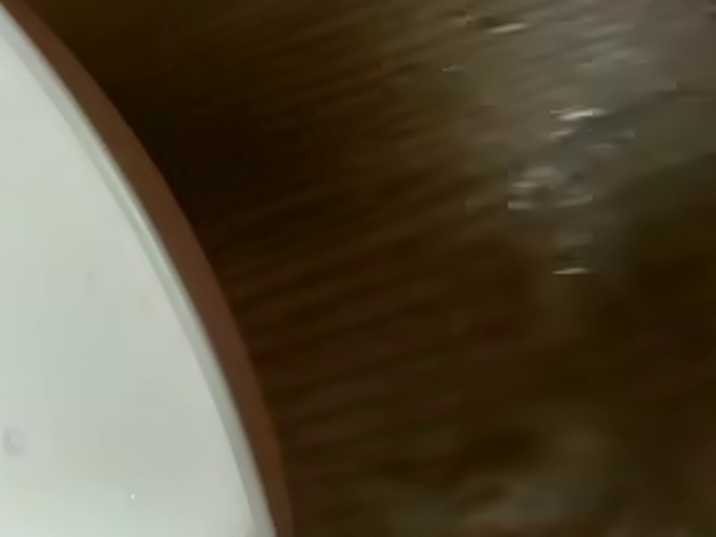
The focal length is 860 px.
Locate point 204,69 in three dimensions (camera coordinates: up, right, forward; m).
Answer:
(0.056, -0.044, 0.240)

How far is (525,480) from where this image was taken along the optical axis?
22.9 cm

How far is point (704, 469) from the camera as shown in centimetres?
21.7

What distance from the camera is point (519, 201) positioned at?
0.221m

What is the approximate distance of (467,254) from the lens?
0.226 meters

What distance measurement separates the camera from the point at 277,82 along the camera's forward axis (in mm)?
234

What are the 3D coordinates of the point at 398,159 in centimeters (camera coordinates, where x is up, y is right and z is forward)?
(2.9, 1.0, 22.8)

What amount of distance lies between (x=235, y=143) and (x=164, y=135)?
2.3 centimetres

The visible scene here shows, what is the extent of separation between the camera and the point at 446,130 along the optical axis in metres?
0.224

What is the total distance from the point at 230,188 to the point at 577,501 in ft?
0.414

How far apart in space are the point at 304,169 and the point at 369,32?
0.040 meters

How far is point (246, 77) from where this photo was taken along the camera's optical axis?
23.7 cm

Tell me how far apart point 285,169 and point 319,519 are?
10.1 cm

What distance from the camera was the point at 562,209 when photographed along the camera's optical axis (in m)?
0.218

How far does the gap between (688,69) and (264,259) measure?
118 millimetres

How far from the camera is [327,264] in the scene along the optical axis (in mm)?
237

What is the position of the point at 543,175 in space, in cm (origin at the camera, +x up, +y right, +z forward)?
(2.3, 4.6, 21.8)

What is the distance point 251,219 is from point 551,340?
0.088m
